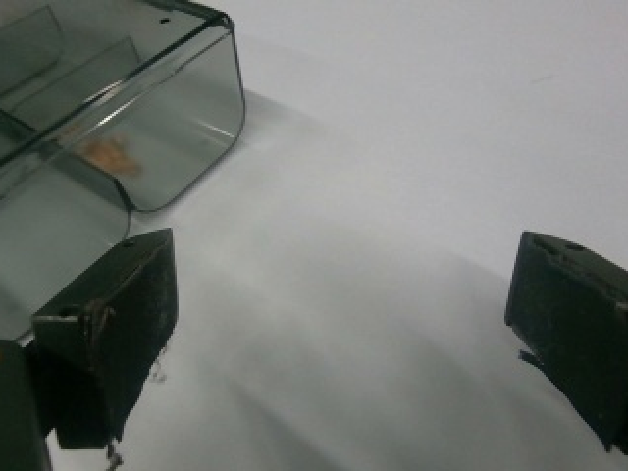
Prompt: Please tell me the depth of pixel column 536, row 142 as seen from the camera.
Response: Around 16.7cm

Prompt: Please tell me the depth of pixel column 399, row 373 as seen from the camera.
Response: Around 11.5cm

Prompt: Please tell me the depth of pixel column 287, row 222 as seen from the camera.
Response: Around 14.6cm

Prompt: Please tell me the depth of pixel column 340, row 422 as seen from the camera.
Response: Around 10.7cm

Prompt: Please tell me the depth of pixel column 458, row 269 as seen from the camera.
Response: Around 13.3cm

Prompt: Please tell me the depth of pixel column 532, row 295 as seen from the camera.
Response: Around 8.8cm

